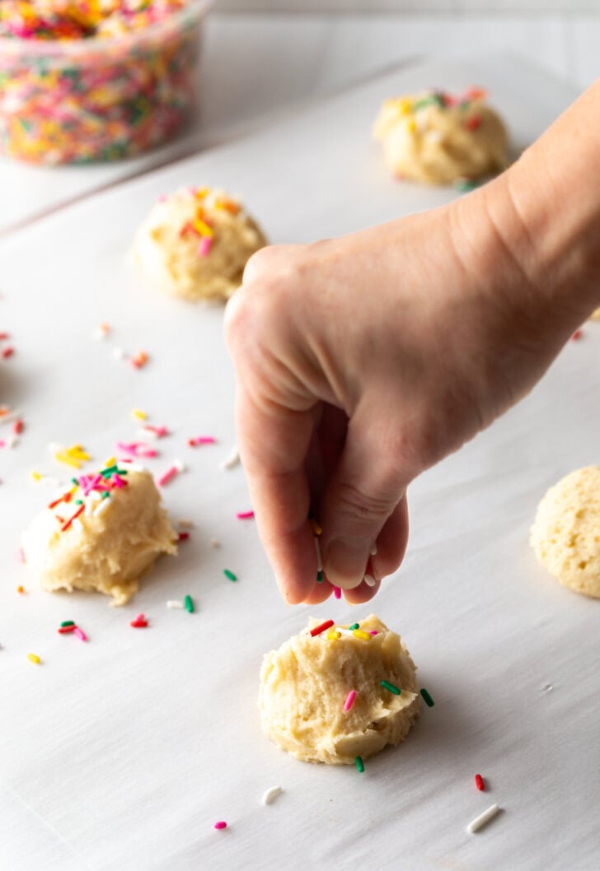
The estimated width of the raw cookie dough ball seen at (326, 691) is 3.9 cm.
